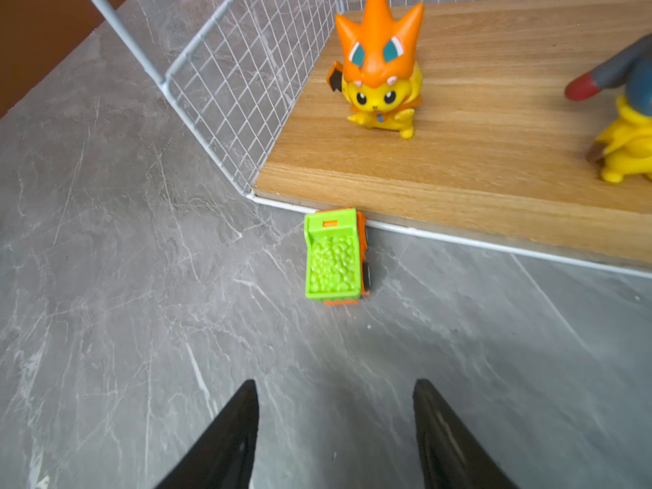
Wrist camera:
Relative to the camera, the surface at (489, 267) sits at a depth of 13.3 centimetres.
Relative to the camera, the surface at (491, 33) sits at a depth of 18.3 centimetres.
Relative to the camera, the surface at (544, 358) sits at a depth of 11.3 centimetres.
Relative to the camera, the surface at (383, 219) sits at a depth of 15.1 centimetres.
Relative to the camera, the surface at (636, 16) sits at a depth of 15.7 centimetres.
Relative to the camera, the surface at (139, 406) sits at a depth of 15.3 centimetres.
